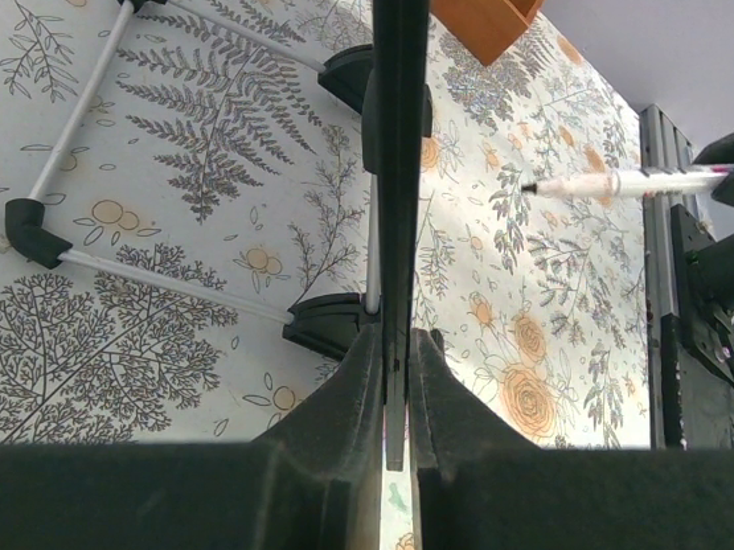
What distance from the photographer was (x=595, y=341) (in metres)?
0.369

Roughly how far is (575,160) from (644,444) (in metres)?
0.251

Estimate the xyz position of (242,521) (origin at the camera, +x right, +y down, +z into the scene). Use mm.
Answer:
(-7, 14, 32)

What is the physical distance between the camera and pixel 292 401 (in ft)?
0.734

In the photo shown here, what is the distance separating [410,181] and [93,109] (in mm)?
209

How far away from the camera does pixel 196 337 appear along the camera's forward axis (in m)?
0.213

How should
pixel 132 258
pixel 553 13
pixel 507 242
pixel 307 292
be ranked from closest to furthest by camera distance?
pixel 132 258
pixel 307 292
pixel 507 242
pixel 553 13

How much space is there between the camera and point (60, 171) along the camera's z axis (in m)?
0.214

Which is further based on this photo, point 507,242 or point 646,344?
point 646,344

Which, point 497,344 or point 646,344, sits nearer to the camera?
point 497,344

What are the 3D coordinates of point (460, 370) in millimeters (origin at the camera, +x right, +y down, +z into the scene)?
(48, 48, 284)

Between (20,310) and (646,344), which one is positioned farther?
(646,344)

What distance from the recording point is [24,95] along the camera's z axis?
0.219 m

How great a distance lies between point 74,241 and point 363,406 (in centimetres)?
15.5

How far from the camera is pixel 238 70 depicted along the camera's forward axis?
292 millimetres

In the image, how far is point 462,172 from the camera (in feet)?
1.215

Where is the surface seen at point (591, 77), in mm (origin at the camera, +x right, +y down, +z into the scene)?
(255, -224, 623)

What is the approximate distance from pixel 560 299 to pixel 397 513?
0.654 feet

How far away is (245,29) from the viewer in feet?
1.003

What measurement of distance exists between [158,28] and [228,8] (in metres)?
0.051

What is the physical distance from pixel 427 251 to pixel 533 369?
0.091 m

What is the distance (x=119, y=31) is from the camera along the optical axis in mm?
257

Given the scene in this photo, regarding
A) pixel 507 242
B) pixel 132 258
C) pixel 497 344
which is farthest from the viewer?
pixel 507 242
